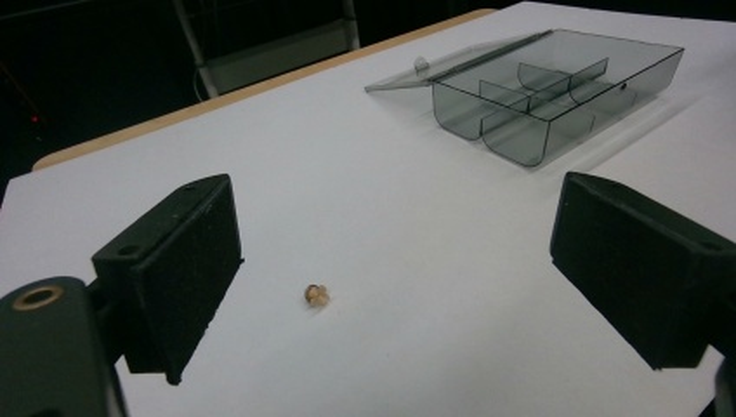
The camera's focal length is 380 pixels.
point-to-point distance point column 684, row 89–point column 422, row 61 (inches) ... 11.1
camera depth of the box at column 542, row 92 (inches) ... 13.6
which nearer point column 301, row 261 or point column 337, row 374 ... point column 337, row 374
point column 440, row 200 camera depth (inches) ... 11.2
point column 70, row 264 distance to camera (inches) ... 11.3
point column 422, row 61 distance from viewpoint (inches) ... 19.5
